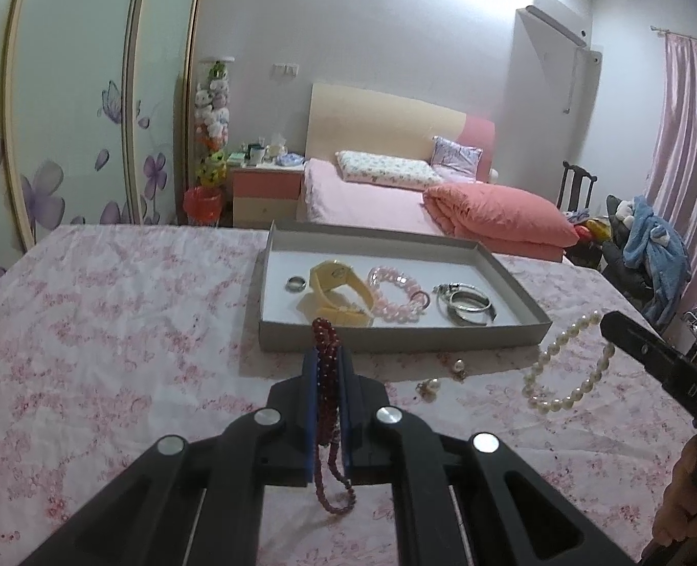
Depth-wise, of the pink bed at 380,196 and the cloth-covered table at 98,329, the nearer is the cloth-covered table.
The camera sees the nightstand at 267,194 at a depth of 189.0 centimeters.
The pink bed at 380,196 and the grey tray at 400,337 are 147.7 centimeters apart.
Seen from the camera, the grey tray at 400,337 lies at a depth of 27.5 centimeters.
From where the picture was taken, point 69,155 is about 69.9 centimeters away.
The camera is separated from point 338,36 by 167.1 centimeters.
